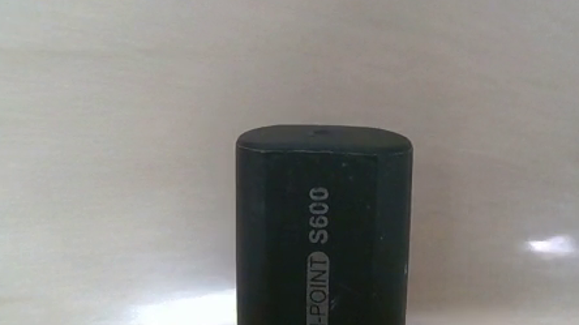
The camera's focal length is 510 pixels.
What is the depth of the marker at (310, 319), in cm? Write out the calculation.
True size ≈ 2.6 cm
Opposite edges: (237, 319), (404, 319)
Apparent size = 404 − 237 = 167 px
Distance = focal length × true size ÷ apparent size = 510 × 2.6 ÷ 167 = 7.9 cm
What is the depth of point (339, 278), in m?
0.07
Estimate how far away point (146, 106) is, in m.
0.10
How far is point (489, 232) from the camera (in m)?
0.10
